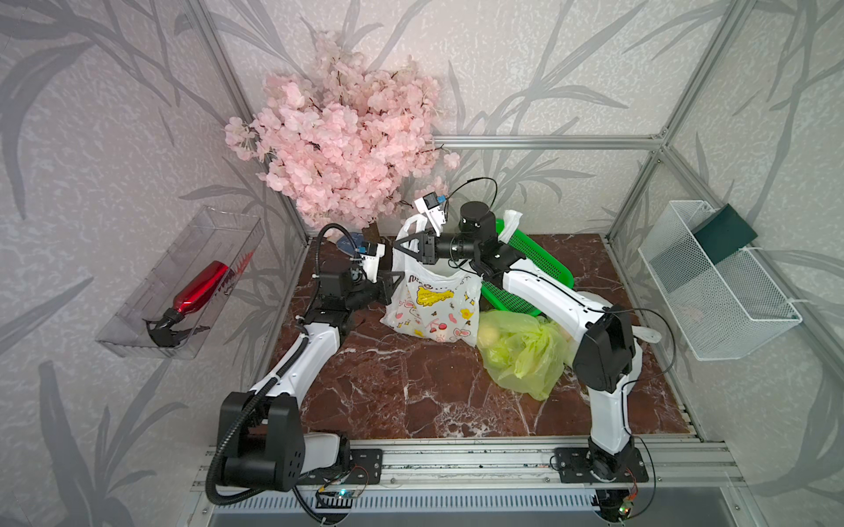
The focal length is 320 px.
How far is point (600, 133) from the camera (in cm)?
97.2
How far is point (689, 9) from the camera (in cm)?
73.8
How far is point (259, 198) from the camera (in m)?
0.992
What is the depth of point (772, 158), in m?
0.673
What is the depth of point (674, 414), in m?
0.827
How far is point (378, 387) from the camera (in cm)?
87.4
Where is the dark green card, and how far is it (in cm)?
(724, 232), 75.6 cm
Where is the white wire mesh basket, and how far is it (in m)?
(734, 309), 0.613 m
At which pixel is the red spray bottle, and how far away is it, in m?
(198, 292), 0.643 m
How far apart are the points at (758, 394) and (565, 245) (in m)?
0.662
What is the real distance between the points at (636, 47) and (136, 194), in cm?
113.9
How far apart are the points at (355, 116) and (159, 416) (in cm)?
72.2
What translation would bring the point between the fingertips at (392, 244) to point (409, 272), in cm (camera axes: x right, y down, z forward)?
3.4, 6.2, 4.1
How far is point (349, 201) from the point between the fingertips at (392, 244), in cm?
19.7
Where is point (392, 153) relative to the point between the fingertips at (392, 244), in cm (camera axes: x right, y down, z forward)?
-0.3, -21.1, 2.1
